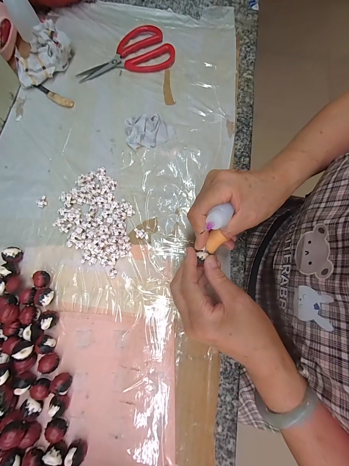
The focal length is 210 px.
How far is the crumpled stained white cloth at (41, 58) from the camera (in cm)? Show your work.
Edges: (17, 70), (70, 40)
Physical size ≈ 9.9 cm
Apparent size = √((70 - 17)² + (70 - 40)²) = 61 px
Distance = focal length × physical size / apparent size = 210 × 9.9 / 61 = 34.1 cm
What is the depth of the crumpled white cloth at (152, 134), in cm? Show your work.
Edges: (125, 131), (174, 131)
Physical size ≈ 7.2 cm
Apparent size = 174 - 125 = 49 px
Distance = focal length × physical size / apparent size = 210 × 7.2 / 49 = 30.9 cm
